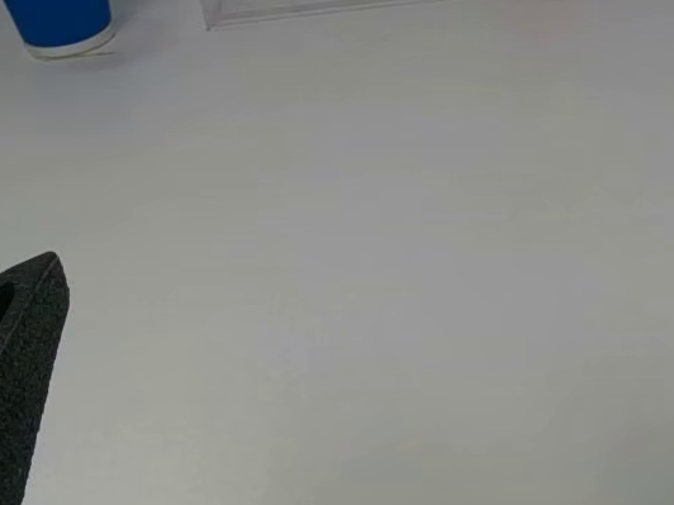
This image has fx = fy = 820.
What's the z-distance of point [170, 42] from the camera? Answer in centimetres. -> The estimated depth of point [170, 42] from the camera is 52.8 centimetres.
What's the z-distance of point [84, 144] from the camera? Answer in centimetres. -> The estimated depth of point [84, 144] from the camera is 43.4 centimetres.
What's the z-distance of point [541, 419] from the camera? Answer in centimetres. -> The estimated depth of point [541, 419] from the camera is 26.1 centimetres.
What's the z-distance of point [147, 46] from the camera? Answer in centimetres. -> The estimated depth of point [147, 46] from the camera is 52.5 centimetres.
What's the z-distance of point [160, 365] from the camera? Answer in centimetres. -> The estimated depth of point [160, 365] from the camera is 29.8 centimetres.
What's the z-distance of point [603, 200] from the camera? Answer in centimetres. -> The estimated depth of point [603, 200] from the camera is 34.8 centimetres.
